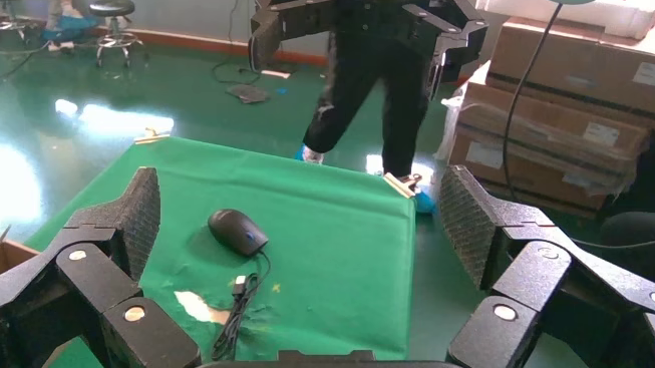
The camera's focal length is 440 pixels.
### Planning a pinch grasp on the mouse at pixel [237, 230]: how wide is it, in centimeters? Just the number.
6.0

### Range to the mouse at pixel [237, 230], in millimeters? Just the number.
708

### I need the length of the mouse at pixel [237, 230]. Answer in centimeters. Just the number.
10.1

